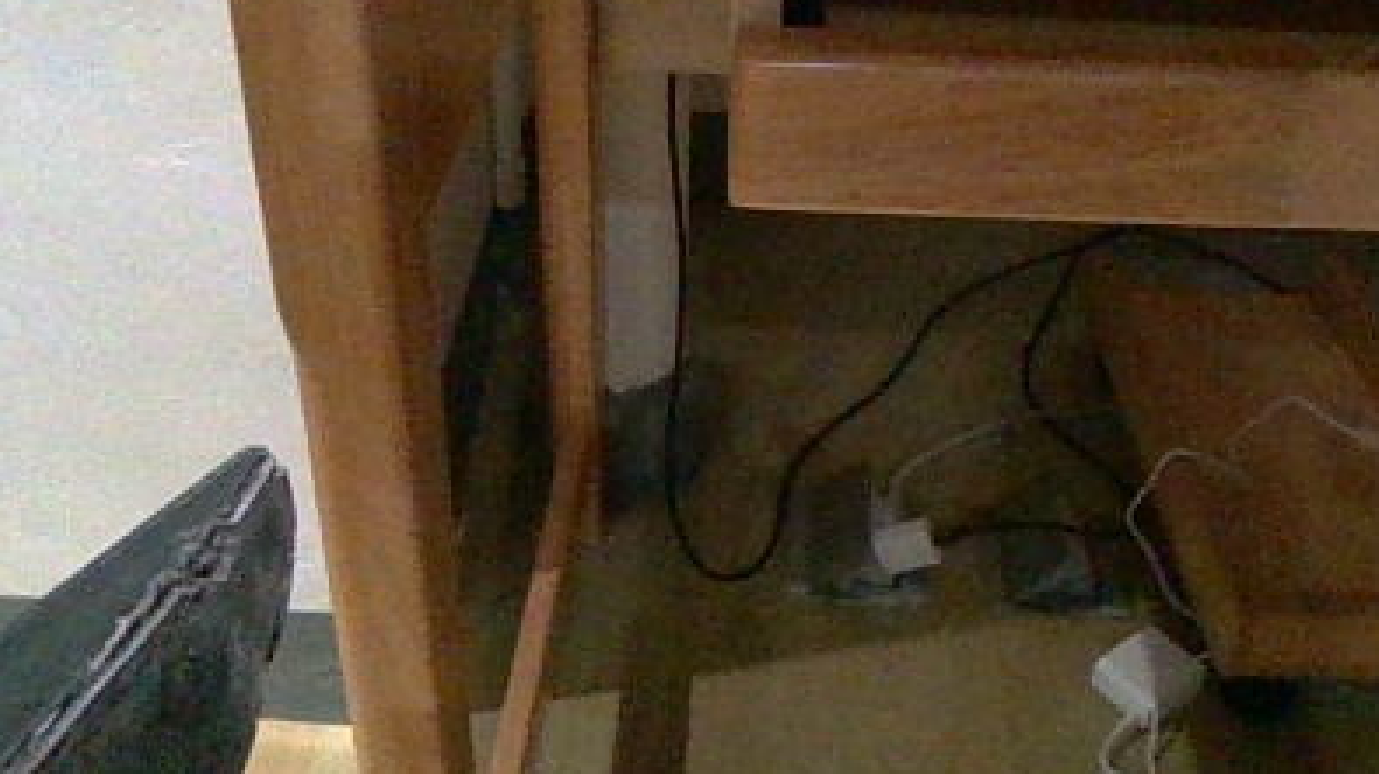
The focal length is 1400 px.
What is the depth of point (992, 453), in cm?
124.2
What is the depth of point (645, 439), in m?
1.151
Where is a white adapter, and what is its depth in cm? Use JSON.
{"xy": [1146, 674], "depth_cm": 102.5}
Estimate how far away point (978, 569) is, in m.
1.129
